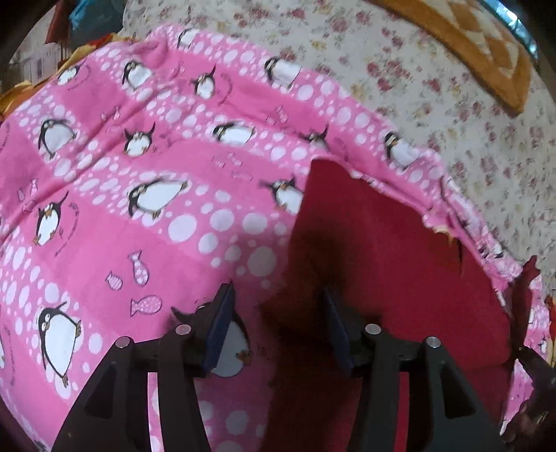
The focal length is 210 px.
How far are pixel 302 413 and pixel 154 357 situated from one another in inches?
3.43

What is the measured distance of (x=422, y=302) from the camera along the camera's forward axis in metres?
0.164

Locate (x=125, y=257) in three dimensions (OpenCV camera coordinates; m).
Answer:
(-0.101, 0.016, 0.116)

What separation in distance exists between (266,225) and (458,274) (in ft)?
0.859

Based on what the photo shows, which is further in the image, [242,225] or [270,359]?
[242,225]

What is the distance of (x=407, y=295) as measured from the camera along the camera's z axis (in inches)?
6.47

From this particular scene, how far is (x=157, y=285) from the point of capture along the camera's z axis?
0.375ft

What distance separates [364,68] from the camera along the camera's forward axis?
227mm

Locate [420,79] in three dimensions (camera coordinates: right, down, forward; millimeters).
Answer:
(221, -237, 209)

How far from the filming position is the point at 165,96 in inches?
8.48

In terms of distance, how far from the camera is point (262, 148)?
0.815ft

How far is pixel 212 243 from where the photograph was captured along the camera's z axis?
0.143 metres

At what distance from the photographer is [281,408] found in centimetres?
9.0

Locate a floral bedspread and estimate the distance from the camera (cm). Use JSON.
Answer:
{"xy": [417, 87], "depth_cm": 21.6}

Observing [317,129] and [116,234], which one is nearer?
[116,234]

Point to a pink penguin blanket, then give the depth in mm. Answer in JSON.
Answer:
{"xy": [138, 243], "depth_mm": 124}

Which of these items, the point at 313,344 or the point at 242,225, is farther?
the point at 242,225

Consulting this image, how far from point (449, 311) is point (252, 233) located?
0.222 meters

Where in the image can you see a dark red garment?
(382, 261)

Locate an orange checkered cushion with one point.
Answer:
[468, 41]

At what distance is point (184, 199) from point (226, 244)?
52mm
